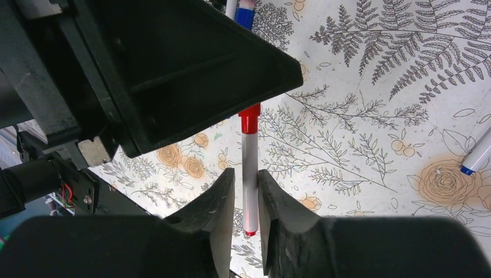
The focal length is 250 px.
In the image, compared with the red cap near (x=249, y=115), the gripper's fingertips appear lower.
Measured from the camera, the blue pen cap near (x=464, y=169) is 19 centimeters away.
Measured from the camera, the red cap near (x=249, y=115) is 13 centimeters away.
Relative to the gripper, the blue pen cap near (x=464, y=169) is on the right.
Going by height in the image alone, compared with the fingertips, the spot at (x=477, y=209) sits lower.
